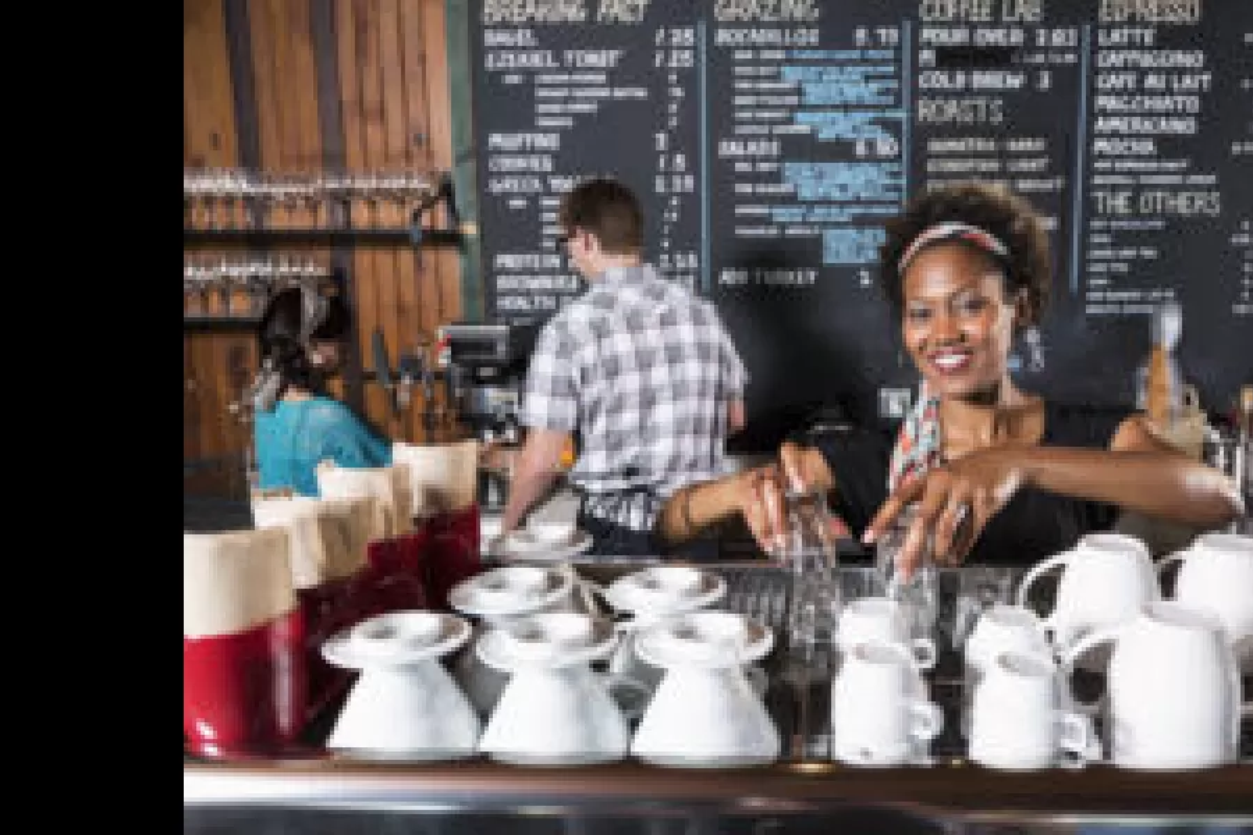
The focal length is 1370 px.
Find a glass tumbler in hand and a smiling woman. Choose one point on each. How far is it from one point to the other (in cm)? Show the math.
Glass tumbler in hand: pixel (810, 574), depth ≈ 108.2 cm
Smiling woman: pixel (973, 416), depth ≈ 189.1 cm
Difference across the image ≈ 25.8 cm
Depth difference = 189.1 - 108.2 = 80.9 cm
Distance = √(difference across the image² + depth difference²) = √(25.8² + 80.9²) = 84.9 cm
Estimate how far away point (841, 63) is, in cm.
240.1
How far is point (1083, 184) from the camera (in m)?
2.448
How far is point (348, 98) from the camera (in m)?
2.548
